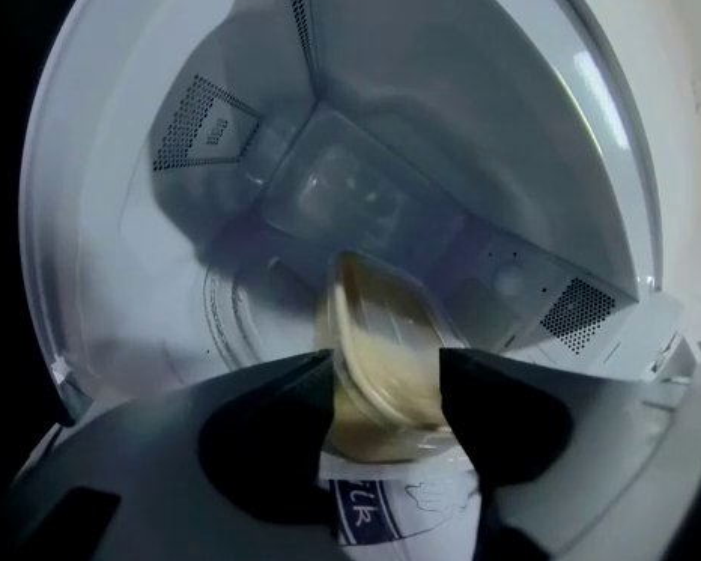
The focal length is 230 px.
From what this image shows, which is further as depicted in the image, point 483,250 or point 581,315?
point 483,250

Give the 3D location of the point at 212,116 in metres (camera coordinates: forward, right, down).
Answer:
(0.115, -0.094, -0.101)

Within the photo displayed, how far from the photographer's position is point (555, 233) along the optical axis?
0.136 meters

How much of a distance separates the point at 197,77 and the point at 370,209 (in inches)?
10.32

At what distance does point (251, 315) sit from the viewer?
154 mm

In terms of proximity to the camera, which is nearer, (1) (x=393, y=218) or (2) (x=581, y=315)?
(2) (x=581, y=315)

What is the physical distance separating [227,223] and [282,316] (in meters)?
0.112

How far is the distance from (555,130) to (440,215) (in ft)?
0.932

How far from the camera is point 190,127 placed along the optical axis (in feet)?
0.335

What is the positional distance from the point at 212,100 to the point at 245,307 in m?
0.135

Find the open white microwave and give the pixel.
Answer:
(411, 68)

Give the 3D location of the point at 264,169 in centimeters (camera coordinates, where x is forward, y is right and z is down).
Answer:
(24.8, -10.8, -13.0)

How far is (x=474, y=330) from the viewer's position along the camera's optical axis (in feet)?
0.797

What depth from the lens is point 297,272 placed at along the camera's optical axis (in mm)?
241

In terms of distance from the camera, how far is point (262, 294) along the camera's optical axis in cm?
18.0

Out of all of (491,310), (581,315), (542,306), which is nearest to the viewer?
(581,315)

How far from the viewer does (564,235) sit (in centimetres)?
12.5

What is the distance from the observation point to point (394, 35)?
5.8 cm
